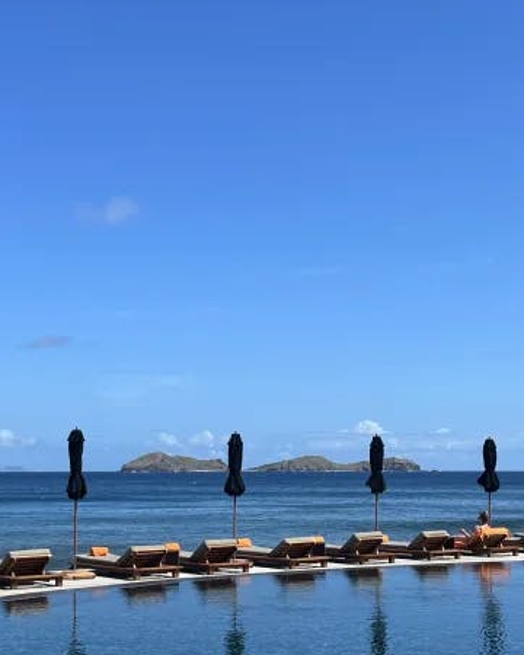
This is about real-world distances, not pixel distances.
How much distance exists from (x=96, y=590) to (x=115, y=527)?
41560 millimetres

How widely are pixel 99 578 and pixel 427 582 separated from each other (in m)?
6.47

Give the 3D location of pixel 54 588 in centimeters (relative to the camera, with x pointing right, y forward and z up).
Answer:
(-383, 1908, -483)

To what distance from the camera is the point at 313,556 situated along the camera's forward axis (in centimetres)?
2278

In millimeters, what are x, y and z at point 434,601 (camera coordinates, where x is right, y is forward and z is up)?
(2883, 17408, -4589)

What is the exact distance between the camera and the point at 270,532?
53.4 m

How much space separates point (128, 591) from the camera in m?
18.9

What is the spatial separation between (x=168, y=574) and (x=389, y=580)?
14.5ft

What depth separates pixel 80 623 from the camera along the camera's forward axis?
15.2 m

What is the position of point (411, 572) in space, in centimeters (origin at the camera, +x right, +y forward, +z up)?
(313, 2191, -516)

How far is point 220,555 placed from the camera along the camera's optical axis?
2171cm

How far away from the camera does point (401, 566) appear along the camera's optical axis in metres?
22.9

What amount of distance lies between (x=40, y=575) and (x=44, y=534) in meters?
34.5

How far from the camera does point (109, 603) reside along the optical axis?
57.0ft

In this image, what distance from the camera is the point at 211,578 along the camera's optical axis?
2092cm

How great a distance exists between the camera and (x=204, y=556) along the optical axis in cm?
2165
